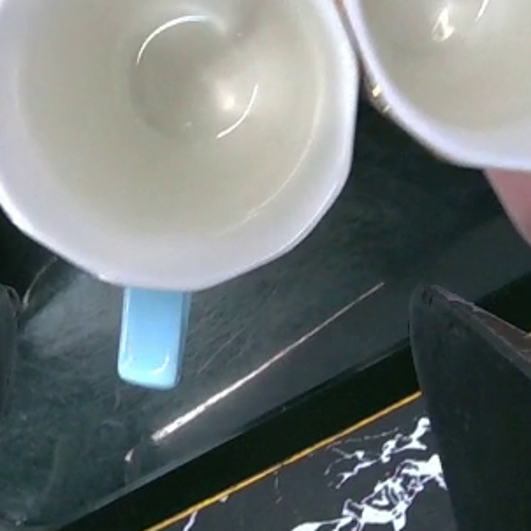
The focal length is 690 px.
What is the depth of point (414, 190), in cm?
26.2
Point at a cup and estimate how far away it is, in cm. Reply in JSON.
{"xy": [164, 81], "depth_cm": 22.8}
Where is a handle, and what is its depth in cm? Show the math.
Position in the image: (155, 315)
Opposite edges: (121, 335), (183, 342)
Size in the image = sqrt((183 - 121)^2 + (342 - 335)^2) = 62 px
Physical size ≈ 1.5 cm
Distance from the camera = focal length * physical size / size in the image = 690 * 1.5 / 62 = 16.7 cm
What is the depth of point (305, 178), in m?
0.149
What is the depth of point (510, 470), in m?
0.099
